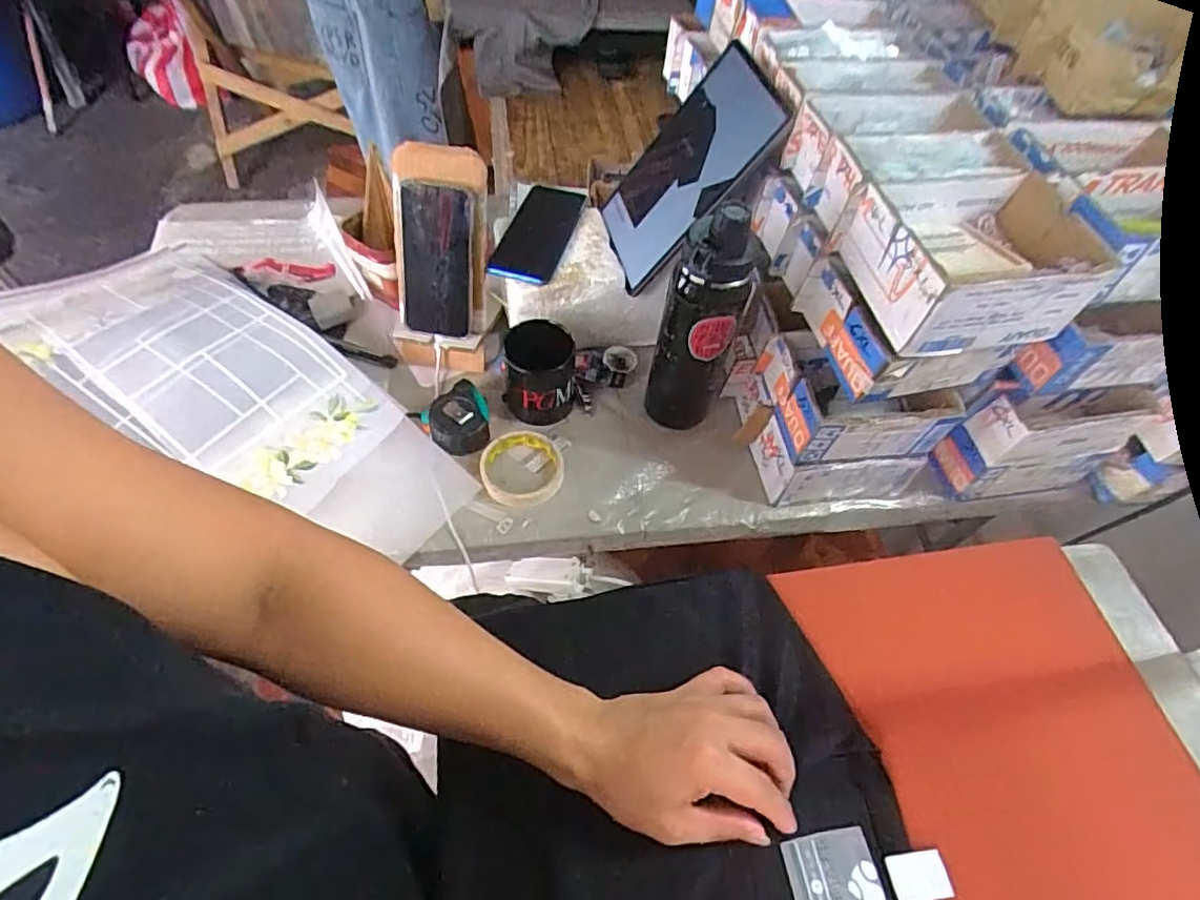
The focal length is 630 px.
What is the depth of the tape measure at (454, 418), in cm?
72.9
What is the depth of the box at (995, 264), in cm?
54.1
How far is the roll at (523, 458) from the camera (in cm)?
71.4
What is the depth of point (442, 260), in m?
0.711
